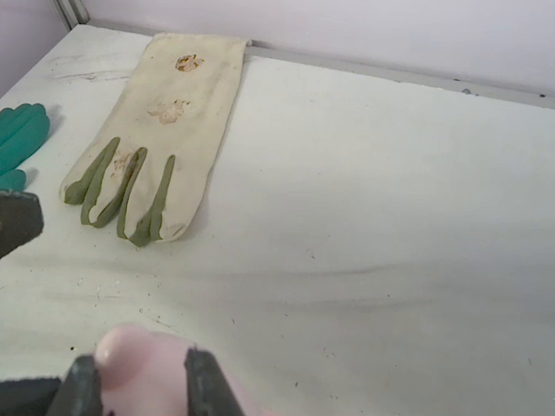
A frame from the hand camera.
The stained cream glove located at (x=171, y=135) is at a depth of 39.1 cm.
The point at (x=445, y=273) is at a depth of 31.6 cm.
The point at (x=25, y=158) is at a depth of 40.7 cm.
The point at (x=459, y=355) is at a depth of 29.1 cm.
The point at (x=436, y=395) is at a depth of 28.0 cm.
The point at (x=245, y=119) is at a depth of 40.5 cm.
